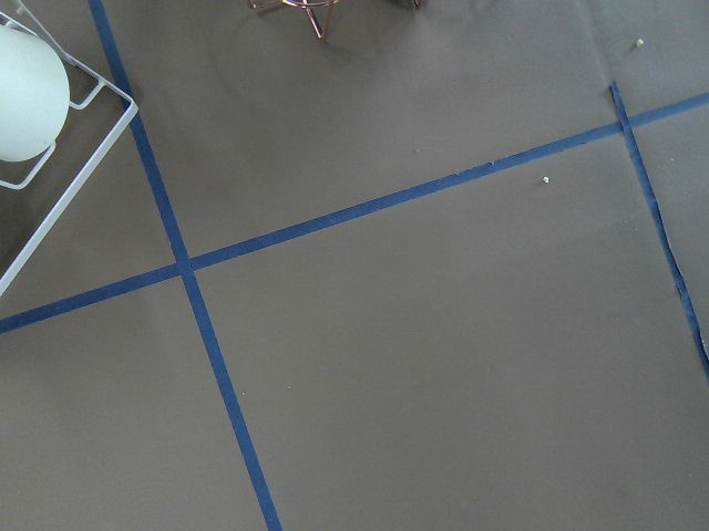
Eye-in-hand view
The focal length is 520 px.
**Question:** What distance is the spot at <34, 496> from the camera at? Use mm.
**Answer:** 369 millimeters

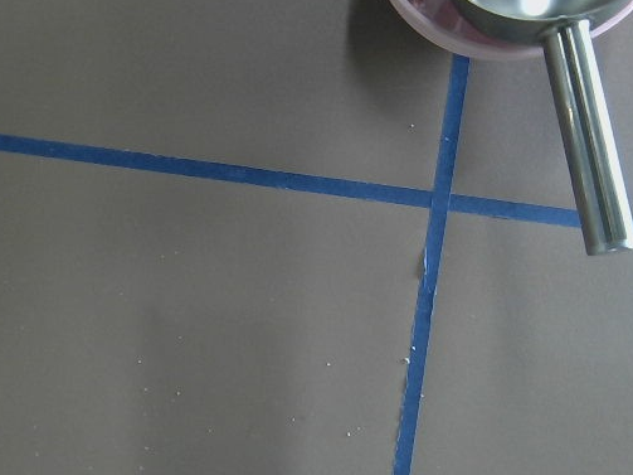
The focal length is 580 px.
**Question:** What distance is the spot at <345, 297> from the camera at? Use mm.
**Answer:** 343 millimeters

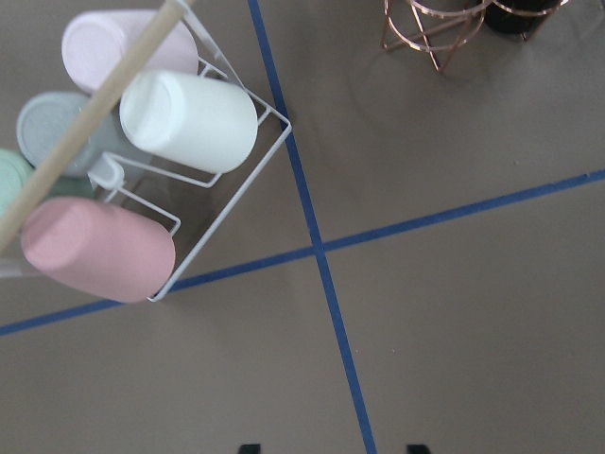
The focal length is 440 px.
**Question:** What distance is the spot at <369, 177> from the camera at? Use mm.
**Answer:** 416 millimeters

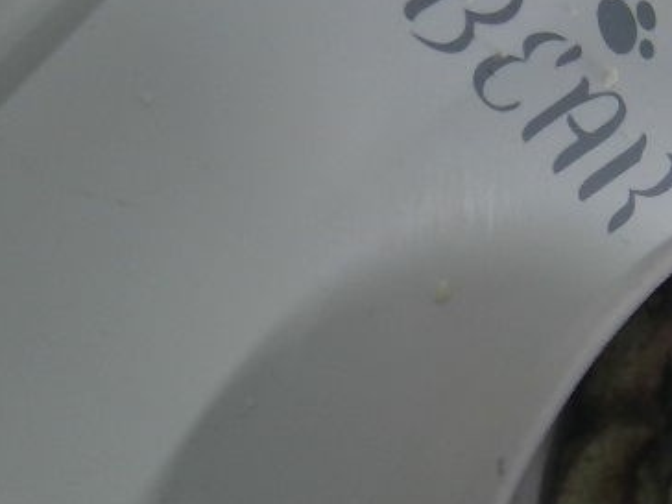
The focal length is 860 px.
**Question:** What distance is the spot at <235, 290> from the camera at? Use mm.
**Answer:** 176 millimeters

